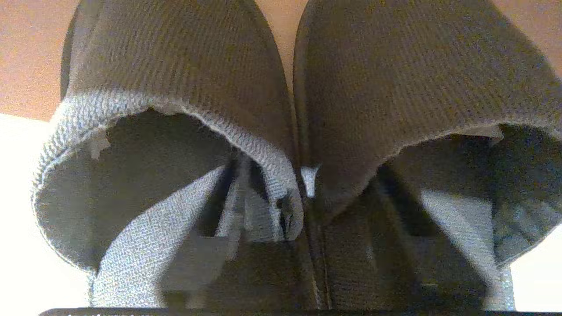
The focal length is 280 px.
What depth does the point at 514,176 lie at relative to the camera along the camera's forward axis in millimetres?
124

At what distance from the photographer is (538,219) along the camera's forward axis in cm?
11.5

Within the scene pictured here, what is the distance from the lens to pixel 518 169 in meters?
0.123

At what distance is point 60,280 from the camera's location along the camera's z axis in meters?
0.166

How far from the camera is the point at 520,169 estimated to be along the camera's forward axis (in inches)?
4.80
